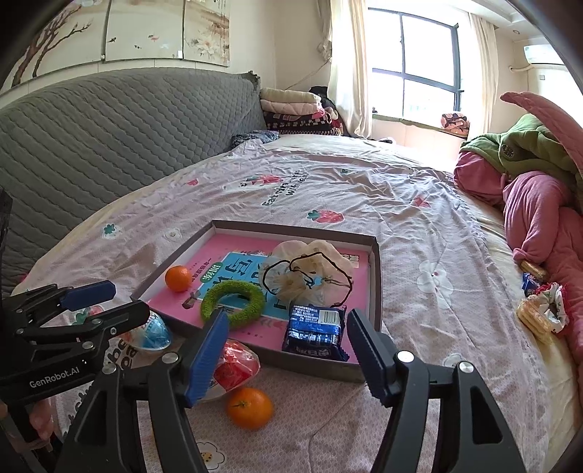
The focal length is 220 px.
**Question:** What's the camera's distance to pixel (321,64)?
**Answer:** 192.1 centimetres

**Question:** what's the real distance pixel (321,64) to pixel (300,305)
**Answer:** 289.7 centimetres

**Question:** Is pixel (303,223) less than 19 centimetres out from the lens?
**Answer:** no

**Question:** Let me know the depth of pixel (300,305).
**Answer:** 23.2 centimetres

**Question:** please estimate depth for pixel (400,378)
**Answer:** 6.5 centimetres

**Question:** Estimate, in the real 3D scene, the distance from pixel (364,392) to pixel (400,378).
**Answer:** 14.4 centimetres

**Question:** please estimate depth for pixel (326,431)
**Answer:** 14.6 centimetres

